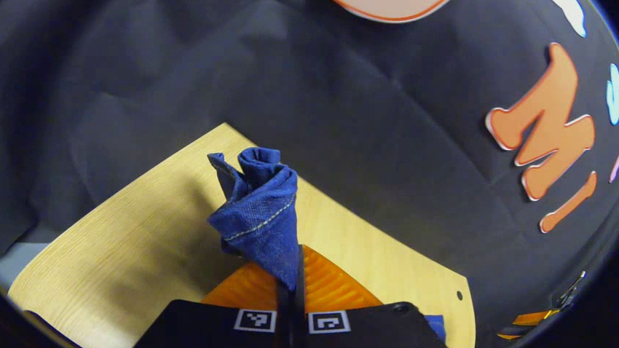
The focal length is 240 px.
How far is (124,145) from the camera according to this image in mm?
472

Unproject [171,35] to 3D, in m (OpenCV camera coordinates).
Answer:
(-0.281, -0.315, 0.334)

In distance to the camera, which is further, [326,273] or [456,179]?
[456,179]

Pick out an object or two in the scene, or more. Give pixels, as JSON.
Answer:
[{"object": "bunched cuff", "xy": [258, 206]}]

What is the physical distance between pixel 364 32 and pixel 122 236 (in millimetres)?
490

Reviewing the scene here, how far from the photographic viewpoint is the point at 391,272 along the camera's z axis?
0.530 metres

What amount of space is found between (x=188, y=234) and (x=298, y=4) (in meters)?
0.441

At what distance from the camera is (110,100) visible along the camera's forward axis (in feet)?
1.257

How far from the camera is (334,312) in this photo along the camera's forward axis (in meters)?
0.070

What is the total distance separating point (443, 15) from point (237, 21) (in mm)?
362

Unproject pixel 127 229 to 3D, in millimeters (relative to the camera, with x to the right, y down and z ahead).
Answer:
(-230, 91, 227)

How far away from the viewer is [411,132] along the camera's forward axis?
404mm

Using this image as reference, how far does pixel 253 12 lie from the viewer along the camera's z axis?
1.009 feet

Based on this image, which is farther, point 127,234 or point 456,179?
point 456,179

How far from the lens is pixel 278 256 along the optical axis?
0.344 feet

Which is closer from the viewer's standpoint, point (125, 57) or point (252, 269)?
point (252, 269)

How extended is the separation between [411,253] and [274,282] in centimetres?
67.7

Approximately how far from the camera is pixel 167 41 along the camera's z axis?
0.343 m
